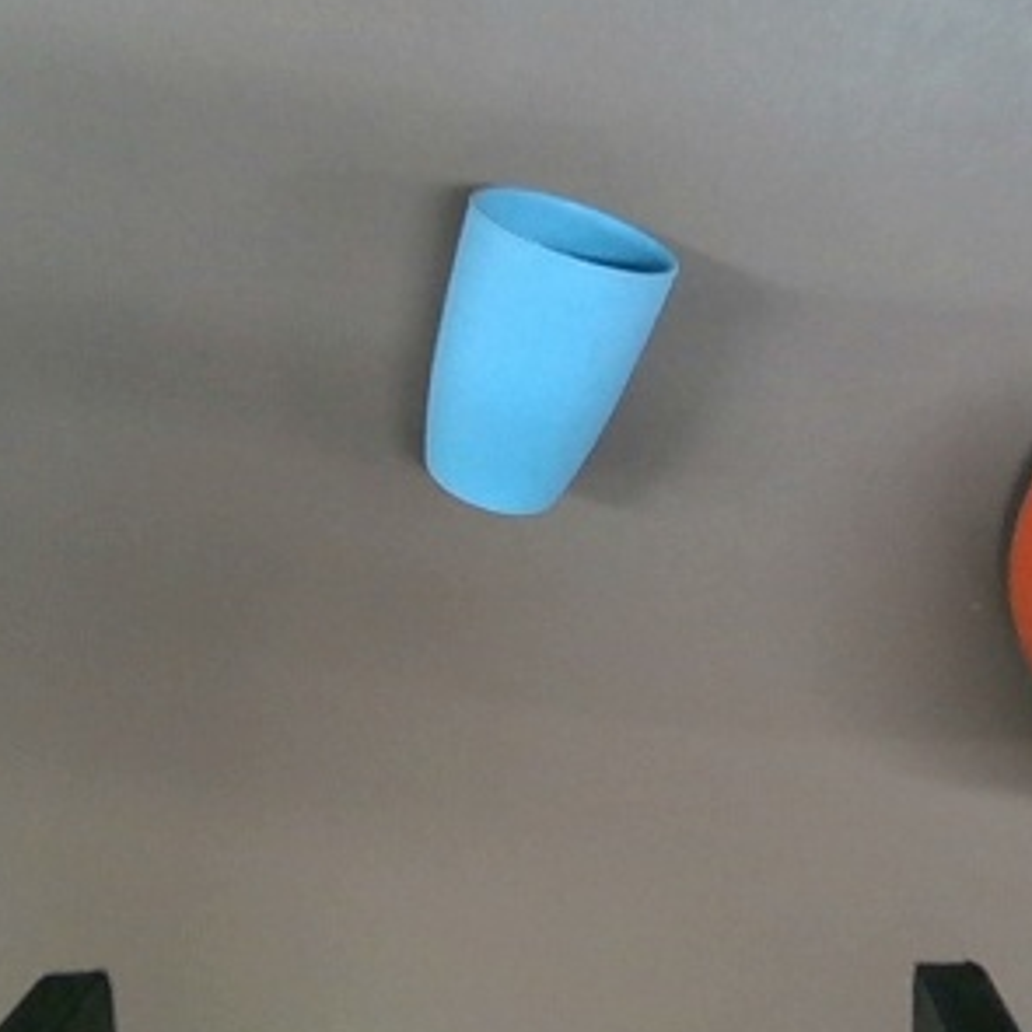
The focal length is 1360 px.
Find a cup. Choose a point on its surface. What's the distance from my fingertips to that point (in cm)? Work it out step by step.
Where the fingertips would meet: pixel (517, 988), depth ≈ 16.4 cm
Cup: pixel (554, 299), depth ≈ 45.4 cm
Ahead = object depth − fingertip depth = 45.4 − 16.4 = 29.0 cm
Right of the fingertips ≈ -0.7 cm
Down from the fingertips ≈ -12.5 cm
Total distance = √(ahead² + right² + down²) = √(29.0² + (-0.7)² + (-12.5)²) = 31.6 cm
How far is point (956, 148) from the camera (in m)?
0.50
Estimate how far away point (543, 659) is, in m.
0.58
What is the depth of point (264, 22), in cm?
50.0
